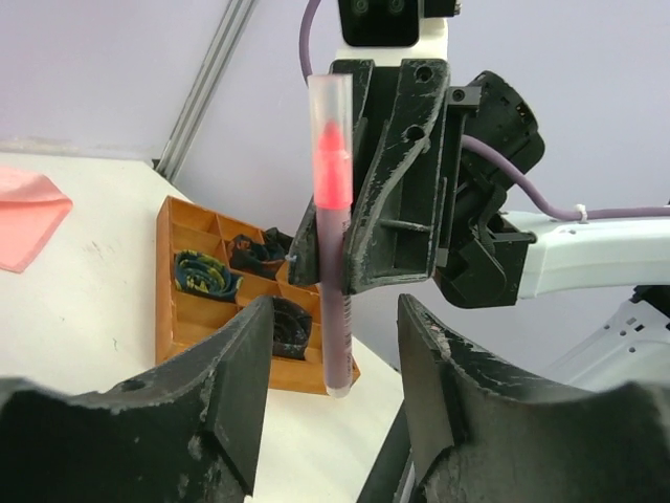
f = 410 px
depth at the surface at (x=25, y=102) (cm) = 59.8
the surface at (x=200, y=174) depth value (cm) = 89.4
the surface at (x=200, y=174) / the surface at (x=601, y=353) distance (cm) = 79.9
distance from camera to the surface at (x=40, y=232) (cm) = 51.3
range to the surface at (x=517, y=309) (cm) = 71.3
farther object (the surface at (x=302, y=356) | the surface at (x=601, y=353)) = surface at (x=302, y=356)
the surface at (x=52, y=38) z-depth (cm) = 57.5
